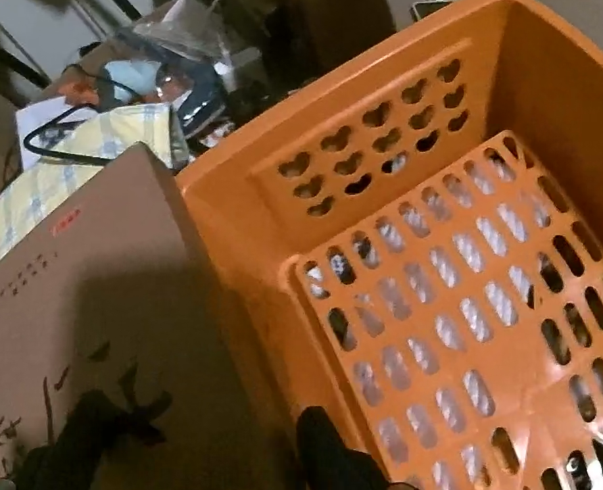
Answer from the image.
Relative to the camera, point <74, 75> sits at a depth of fifty-four centimetres.
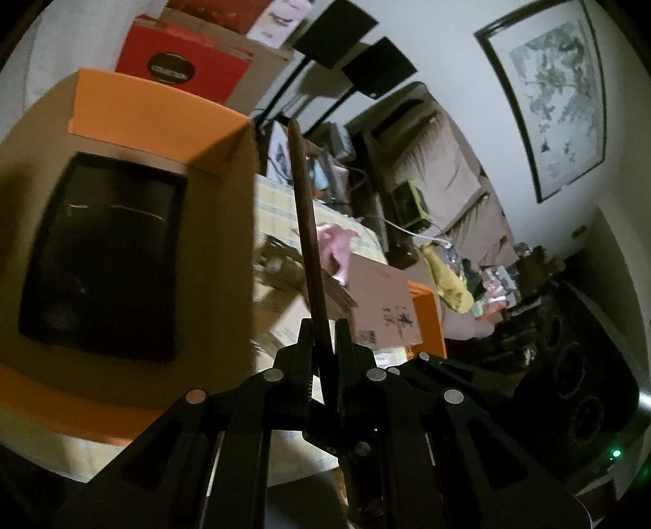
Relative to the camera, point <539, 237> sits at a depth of two hundred nineteen centimetres.
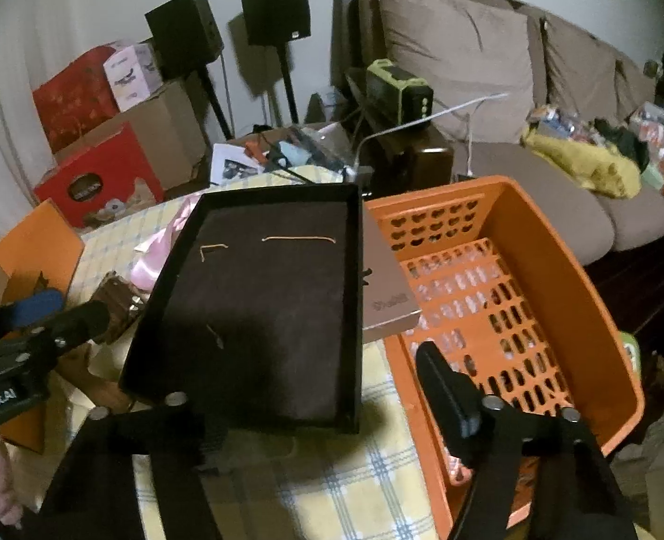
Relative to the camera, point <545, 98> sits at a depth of seventy centimetres.
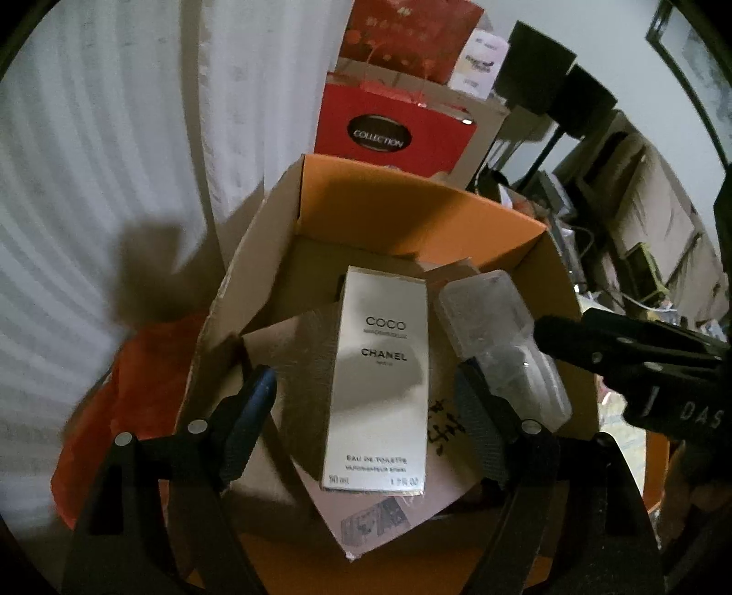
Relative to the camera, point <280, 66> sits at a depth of twenty-two centimetres.
